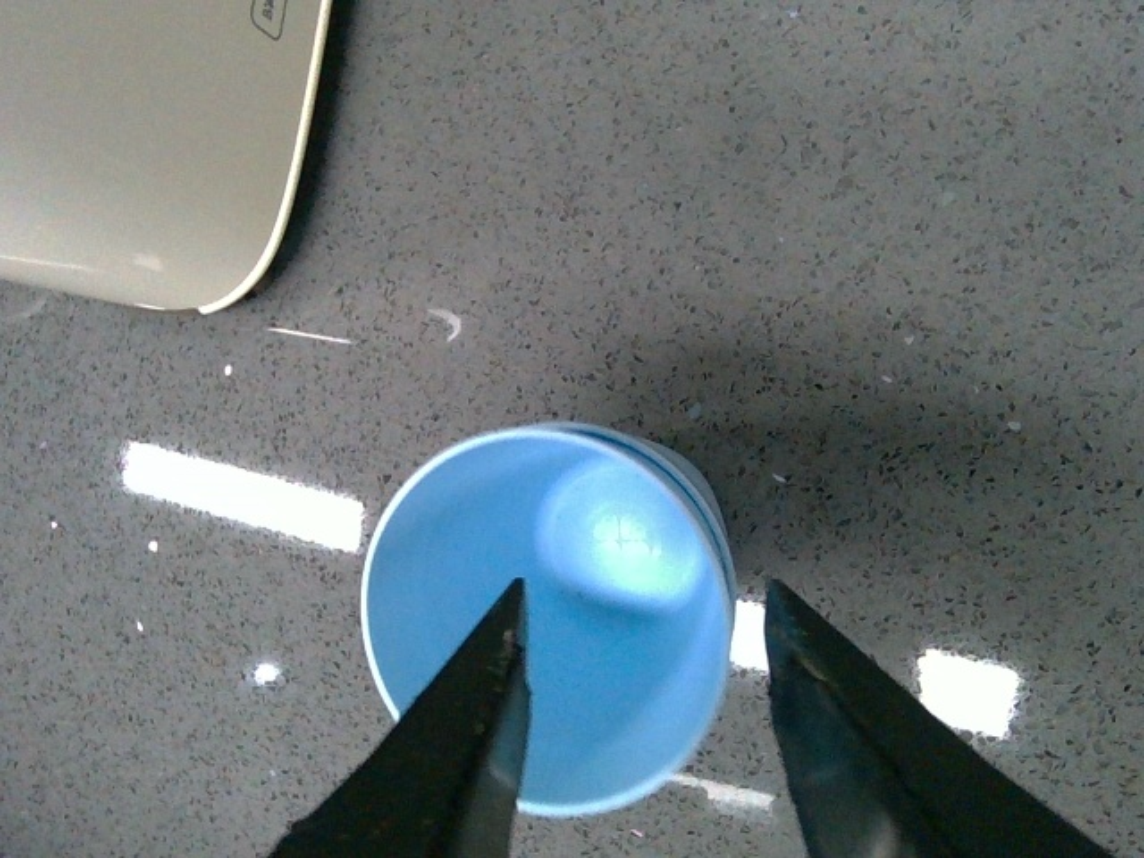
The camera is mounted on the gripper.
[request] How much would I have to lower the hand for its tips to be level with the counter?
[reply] 13.5 cm.
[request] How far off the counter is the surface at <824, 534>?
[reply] 0.0 cm.
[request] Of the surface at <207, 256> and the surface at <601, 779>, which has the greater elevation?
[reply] The surface at <601, 779>.
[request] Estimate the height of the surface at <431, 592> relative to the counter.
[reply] 8.3 cm.
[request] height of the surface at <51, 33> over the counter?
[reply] 10.5 cm.
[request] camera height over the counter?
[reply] 23.2 cm.
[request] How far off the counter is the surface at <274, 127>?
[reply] 2.9 cm.
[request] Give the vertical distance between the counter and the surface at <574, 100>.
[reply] 0.0 cm.
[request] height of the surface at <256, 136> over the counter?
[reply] 3.6 cm.
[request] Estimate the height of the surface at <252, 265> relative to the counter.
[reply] 2.1 cm.
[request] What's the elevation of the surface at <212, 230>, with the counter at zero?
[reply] 4.4 cm.
